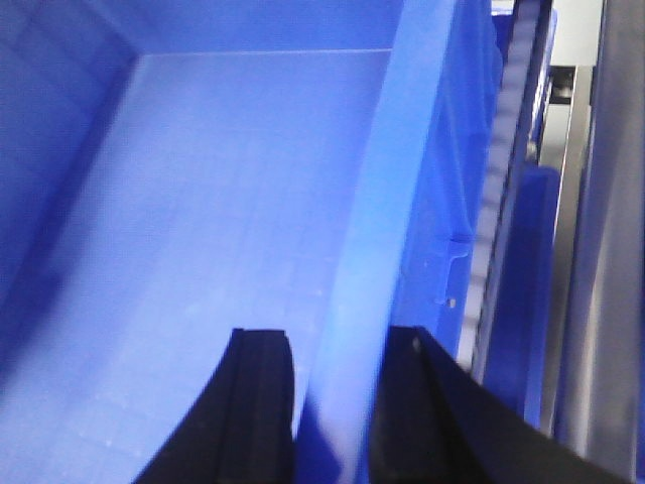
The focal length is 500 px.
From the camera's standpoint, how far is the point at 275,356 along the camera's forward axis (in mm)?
100

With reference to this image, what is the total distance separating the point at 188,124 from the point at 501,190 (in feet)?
0.777

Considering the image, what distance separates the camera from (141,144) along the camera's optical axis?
14.60 inches

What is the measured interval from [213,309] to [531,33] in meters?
0.364

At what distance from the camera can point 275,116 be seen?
0.348 m

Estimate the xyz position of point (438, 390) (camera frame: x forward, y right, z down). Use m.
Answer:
(0.089, 0.021, 0.029)

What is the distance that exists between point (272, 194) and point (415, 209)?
0.205 metres

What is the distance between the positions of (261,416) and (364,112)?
10.46 inches

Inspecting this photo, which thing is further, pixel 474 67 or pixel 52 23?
pixel 52 23

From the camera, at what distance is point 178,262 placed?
0.324 metres

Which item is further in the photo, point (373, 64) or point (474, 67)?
point (373, 64)

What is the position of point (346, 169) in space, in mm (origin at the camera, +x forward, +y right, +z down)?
(313, 16, -35)

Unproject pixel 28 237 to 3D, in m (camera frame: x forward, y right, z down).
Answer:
(0.370, -0.215, 0.009)

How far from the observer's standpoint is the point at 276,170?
0.332m

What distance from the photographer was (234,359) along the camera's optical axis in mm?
100

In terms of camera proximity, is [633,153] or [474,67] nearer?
[474,67]

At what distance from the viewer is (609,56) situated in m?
0.406

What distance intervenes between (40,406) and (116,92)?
0.231m

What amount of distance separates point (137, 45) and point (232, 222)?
7.76 inches

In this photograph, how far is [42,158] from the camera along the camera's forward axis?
367mm

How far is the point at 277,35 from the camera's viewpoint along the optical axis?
1.159ft
